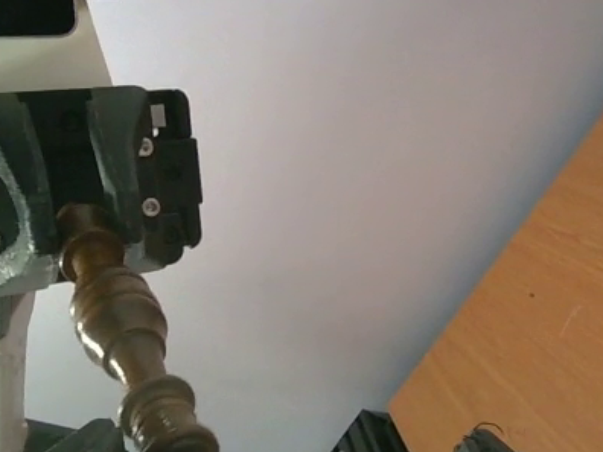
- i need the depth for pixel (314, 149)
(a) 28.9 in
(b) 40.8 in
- (a) 28.9 in
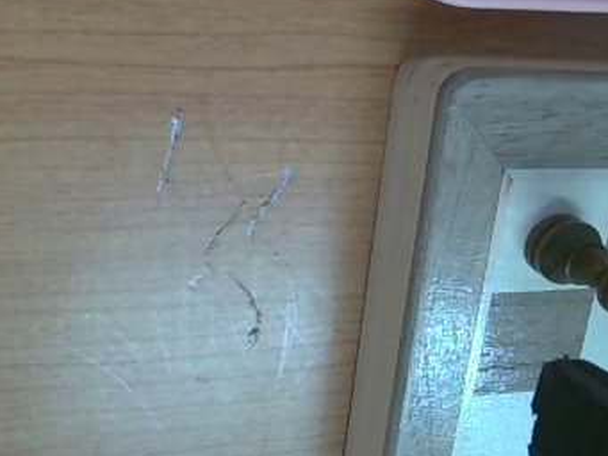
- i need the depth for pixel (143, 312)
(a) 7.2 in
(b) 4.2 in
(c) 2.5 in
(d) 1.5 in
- (a) 7.2 in
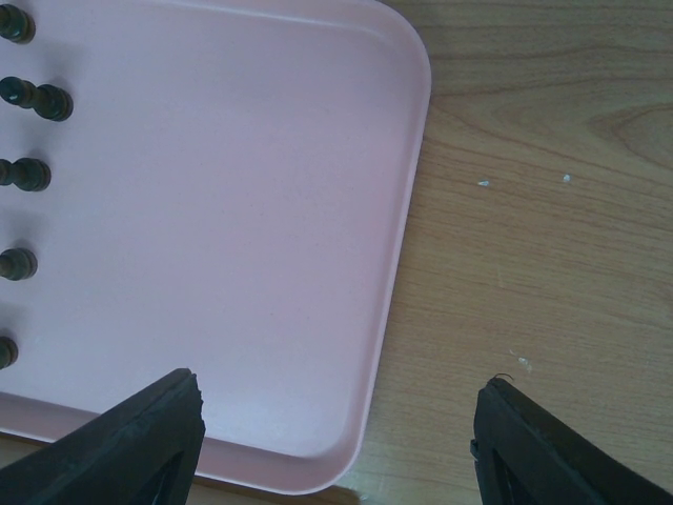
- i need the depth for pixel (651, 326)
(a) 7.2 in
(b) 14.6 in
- (a) 7.2 in
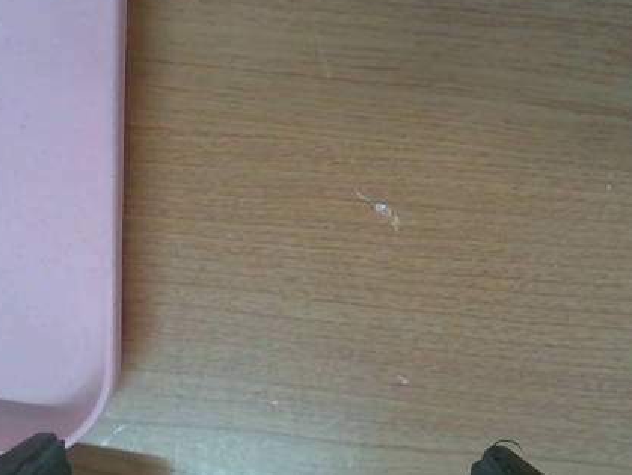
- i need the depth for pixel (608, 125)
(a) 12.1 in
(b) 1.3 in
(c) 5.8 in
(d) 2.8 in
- (c) 5.8 in
